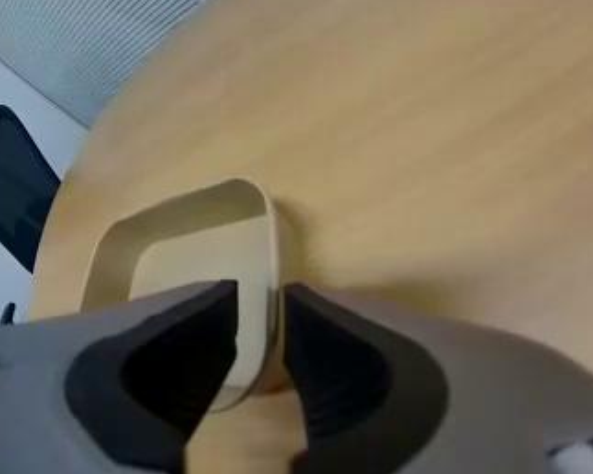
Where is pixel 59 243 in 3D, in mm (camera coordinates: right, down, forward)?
(-413, 38, 401)

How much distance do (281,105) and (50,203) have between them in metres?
0.971

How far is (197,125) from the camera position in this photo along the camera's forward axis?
34.3 cm

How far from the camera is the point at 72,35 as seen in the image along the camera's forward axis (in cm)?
77.8

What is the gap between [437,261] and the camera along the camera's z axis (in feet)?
0.545

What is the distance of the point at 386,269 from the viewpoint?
0.178m

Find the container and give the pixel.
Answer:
(184,245)

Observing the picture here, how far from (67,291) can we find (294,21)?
53.3cm

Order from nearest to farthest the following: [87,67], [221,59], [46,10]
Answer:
[221,59] → [46,10] → [87,67]

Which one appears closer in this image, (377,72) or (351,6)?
(377,72)

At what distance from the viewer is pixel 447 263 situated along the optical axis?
6.42 inches

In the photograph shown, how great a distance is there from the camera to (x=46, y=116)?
3.619ft

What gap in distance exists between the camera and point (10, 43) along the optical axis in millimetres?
733

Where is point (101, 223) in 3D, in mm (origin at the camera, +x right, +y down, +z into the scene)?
(-285, -6, 358)

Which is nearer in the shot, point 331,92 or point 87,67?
point 331,92

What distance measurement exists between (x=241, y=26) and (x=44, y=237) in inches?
23.26

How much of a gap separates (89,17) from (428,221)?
139.6cm

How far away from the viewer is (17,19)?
62.9cm
